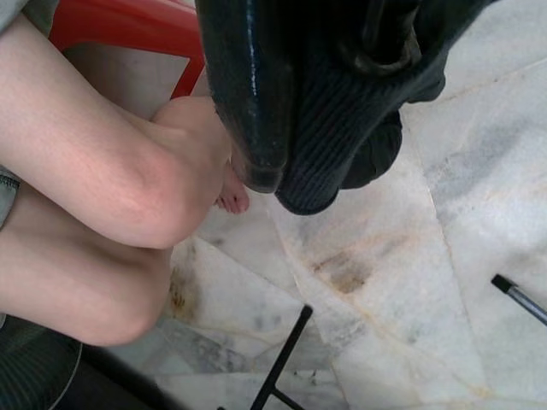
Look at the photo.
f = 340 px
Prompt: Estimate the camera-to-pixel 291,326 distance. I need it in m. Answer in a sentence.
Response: The distance between the lens and pixel 291,326 is 0.82 meters.

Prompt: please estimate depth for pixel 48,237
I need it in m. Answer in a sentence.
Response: The estimated depth of pixel 48,237 from the camera is 0.30 meters.

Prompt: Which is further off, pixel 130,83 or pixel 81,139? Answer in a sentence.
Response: Measured from the camera, the farther of pixel 130,83 and pixel 81,139 is pixel 130,83.

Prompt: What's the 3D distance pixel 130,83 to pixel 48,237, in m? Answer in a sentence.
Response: The distance separating pixel 130,83 and pixel 48,237 is roughly 0.62 meters.

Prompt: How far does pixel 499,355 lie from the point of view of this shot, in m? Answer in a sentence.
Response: The camera sees pixel 499,355 at a depth of 0.70 meters.

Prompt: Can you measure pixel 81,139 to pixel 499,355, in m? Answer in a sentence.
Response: The 3D distance between pixel 81,139 and pixel 499,355 comes to 0.84 meters.

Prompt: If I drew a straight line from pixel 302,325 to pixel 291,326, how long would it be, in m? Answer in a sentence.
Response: Measured in 3D, the distance from pixel 302,325 to pixel 291,326 is 0.07 meters.

